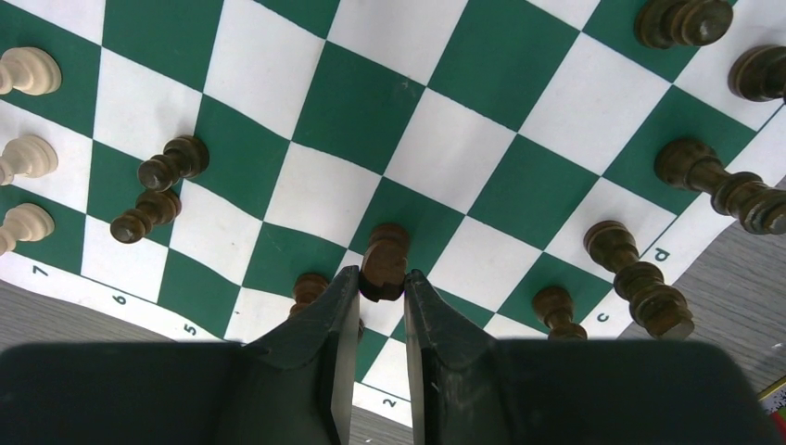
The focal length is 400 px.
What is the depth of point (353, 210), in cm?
16.4
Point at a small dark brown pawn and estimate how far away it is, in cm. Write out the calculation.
Location: (157, 210)
Opposite edges: (111, 233), (176, 196)
Span in the image = √((176 − 111)² + (233 − 196)²) = 75 px
Actual span ≈ 2.8 cm
Depth = focal length × actual span ÷ span in the image = 400 × 2.8 ÷ 75 = 14.9 cm
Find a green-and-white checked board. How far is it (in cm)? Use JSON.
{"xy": [467, 120], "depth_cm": 14.4}
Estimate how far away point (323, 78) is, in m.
0.140
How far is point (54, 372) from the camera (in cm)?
3.2
